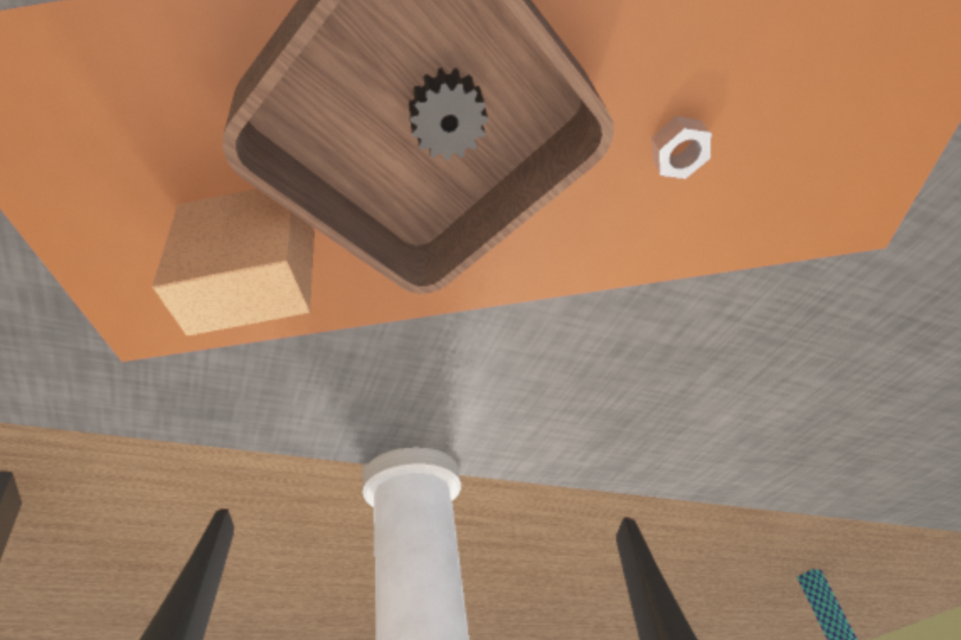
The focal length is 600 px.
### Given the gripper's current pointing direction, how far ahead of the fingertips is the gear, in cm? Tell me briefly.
Approx. 21.4 centimeters.

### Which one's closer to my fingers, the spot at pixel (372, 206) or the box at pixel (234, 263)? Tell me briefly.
The nearer one: the box.

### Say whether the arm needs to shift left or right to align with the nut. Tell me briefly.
The answer is right.

